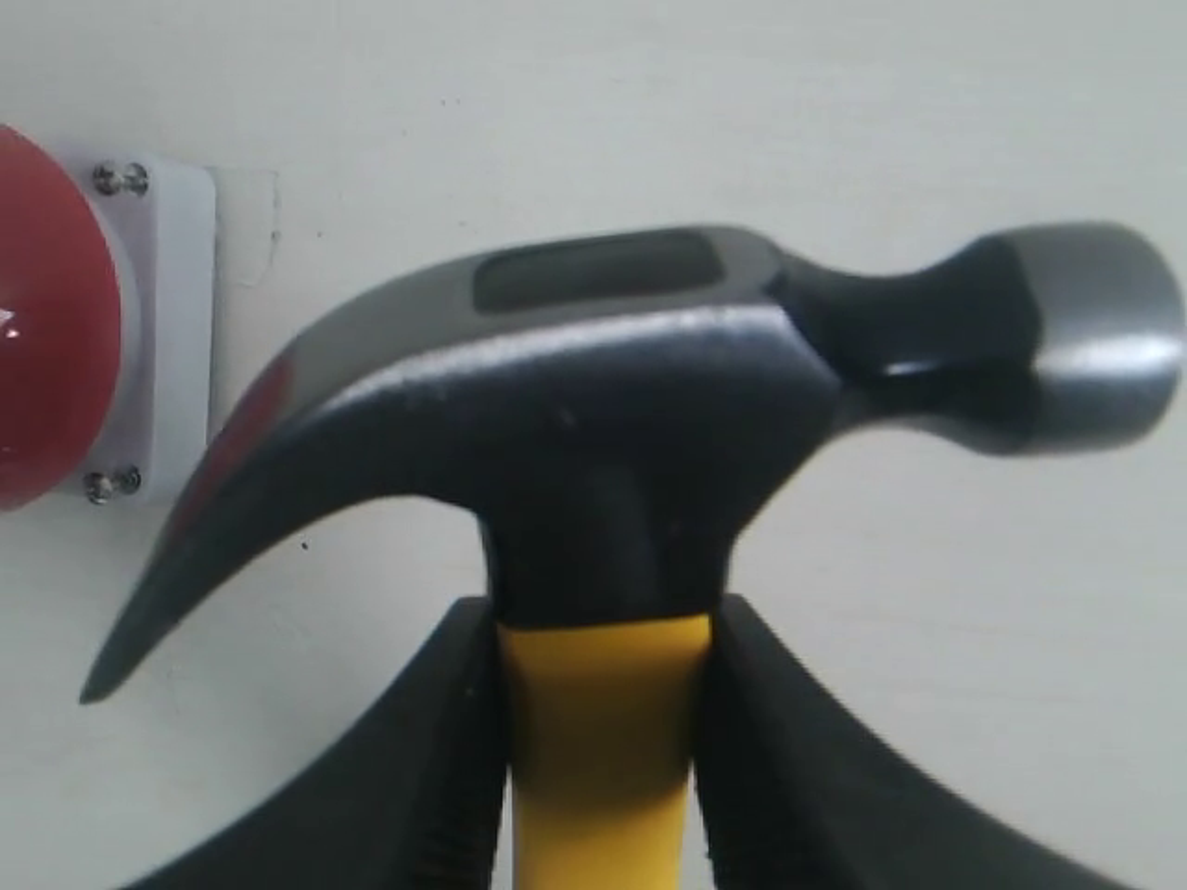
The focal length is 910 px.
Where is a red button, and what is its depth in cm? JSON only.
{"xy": [60, 288], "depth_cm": 19.2}
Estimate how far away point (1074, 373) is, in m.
0.08
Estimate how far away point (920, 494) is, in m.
0.20
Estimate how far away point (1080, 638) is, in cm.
20.1
